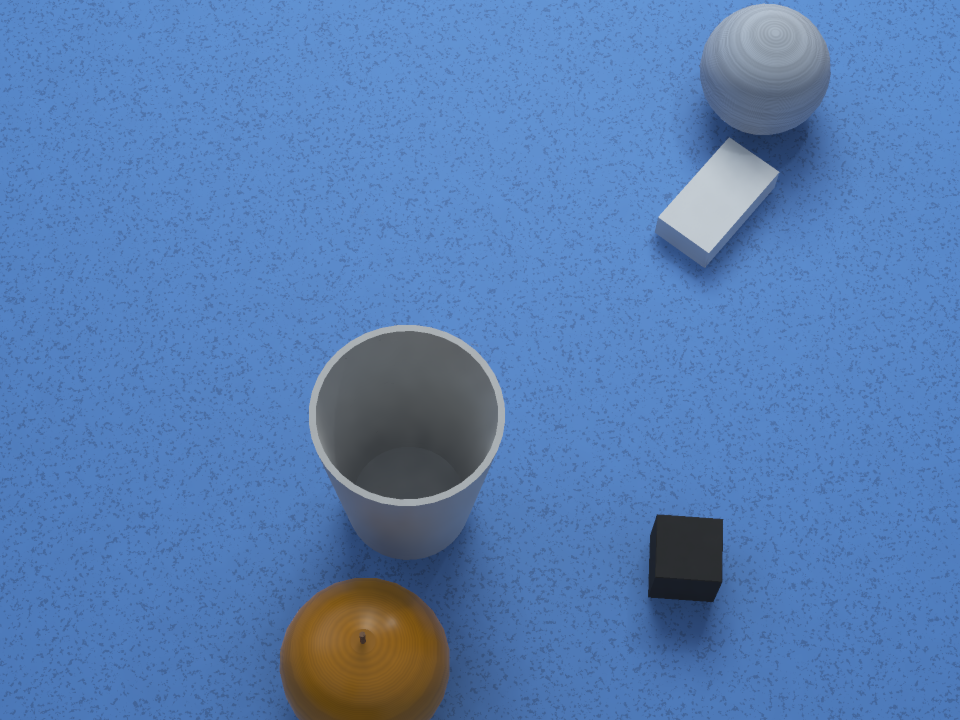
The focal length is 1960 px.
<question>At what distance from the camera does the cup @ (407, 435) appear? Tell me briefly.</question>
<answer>The distance from the camera to the cup @ (407, 435) is 37.0in.</answer>
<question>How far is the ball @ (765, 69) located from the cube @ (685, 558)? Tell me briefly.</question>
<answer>Between the ball @ (765, 69) and the cube @ (685, 558), the distance is 9.9in.</answer>
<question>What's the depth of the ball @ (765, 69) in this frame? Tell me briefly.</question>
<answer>The ball @ (765, 69) appears at a camera distance of 38.4in.</answer>
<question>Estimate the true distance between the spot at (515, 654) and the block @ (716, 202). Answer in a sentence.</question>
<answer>The straight-line distance between the spot at (515, 654) and the block @ (716, 202) is 10.0in.</answer>
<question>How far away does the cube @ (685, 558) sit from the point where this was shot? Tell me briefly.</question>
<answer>The range from the camera to the cube @ (685, 558) is 35.5in.</answer>
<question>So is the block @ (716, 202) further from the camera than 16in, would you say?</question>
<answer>Yes</answer>
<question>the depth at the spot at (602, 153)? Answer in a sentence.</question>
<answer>As far as I can tell, the spot at (602, 153) is 40.3in from the camera.</answer>
